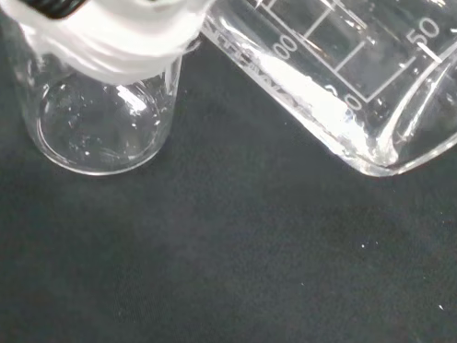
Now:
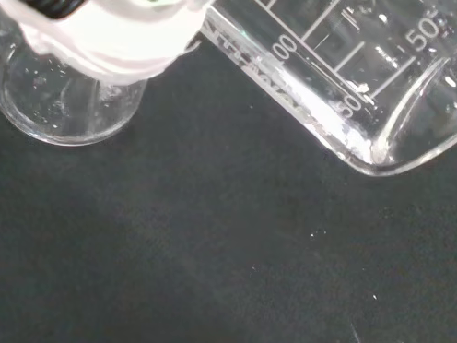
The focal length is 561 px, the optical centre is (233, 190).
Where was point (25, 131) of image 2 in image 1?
[60, 164]
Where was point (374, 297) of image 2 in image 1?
[440, 307]
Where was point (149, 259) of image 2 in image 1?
[191, 280]
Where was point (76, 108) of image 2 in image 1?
[106, 133]
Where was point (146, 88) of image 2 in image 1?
[176, 110]
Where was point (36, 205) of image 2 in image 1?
[74, 233]
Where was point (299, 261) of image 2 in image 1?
[352, 273]
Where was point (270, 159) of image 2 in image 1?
[309, 171]
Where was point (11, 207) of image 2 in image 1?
[49, 238]
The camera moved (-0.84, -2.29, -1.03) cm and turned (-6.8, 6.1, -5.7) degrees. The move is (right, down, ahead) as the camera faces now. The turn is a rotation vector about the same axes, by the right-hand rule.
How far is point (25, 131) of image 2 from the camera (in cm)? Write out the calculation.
In image 1: (60, 164)
Lens distortion: small
With the camera's turn undone = (60, 164) rotated by (6.8, -6.1, 5.7) degrees = (-4, 73)
Shift in y = 73 − 131 = -58 px
Pixels from centre = 73 − 190 = -117 px
Depth = (focal length × move down − pixels from centre × move ahead) ÷ shift = (561 × (-2.29) − (-117) × (-1.03)) ÷ (-58) = (-1284.69 − 120.51) ÷ (-58) = -1405.2 ÷ (-58) = 24.2 cm
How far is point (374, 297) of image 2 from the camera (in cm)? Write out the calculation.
In image 1: (440, 307)
Lens distortion: small
With the camera's turn undone = (440, 307) rotated by (6.8, -6.1, 5.7) degrees = (363, 252)
Shift in y = 252 − 297 = -45 px
Pixels from centre = 252 − 190 = 62 px
Depth = (focal length × move down − pixels from centre × move ahead) ÷ shift = (561 × (-2.29) − 62 × (-1.03)) ÷ (-45) = (-1284.69 − (-63.86)) ÷ (-45) = -1220.83 ÷ (-45) = 27.1 cm
